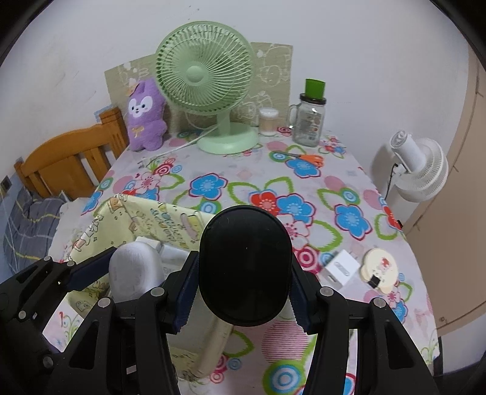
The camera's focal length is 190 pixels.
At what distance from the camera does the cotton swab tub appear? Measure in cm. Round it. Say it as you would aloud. Forty-nine centimetres.
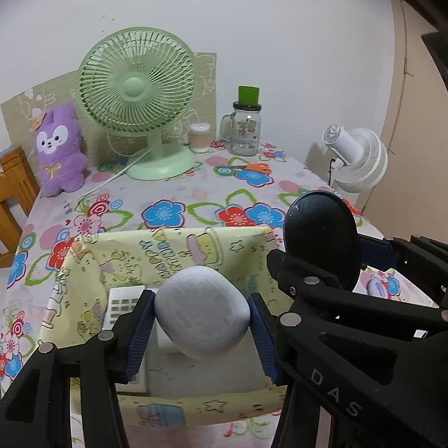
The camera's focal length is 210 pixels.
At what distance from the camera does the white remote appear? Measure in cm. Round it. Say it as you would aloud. Twenty-one centimetres.
